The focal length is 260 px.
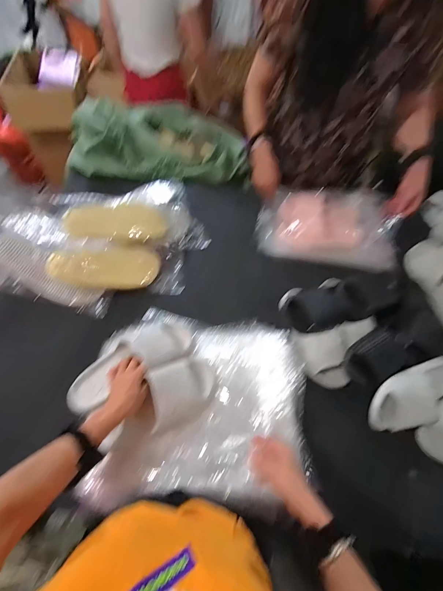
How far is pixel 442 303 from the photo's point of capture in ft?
2.52

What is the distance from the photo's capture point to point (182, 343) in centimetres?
59.2

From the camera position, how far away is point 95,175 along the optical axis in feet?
3.19

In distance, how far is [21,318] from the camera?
0.74 m

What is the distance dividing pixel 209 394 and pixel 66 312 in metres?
0.57

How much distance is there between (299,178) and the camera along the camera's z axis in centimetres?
93.0

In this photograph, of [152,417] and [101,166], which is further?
[101,166]

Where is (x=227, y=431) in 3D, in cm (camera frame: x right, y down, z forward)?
(1.3, 27.6, 52.8)

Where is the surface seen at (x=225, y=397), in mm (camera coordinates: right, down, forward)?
(9, 218, 555)

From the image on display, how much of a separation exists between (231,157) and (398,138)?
1.988ft

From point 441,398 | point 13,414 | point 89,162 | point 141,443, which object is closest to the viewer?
point 141,443

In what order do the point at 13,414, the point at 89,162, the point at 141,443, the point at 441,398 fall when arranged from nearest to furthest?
the point at 141,443 < the point at 441,398 < the point at 13,414 < the point at 89,162

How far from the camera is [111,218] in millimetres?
700

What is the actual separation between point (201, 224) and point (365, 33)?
0.61 meters

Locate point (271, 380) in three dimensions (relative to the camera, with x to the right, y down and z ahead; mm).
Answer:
(107, 183, 560)

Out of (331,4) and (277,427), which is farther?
(331,4)

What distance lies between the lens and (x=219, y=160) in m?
1.06

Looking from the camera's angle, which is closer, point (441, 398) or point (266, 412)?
point (266, 412)

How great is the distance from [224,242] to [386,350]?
534mm

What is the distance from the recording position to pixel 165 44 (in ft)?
3.92

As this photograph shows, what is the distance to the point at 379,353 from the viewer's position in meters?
0.61

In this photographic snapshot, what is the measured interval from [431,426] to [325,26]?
970mm

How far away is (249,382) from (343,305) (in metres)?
0.31
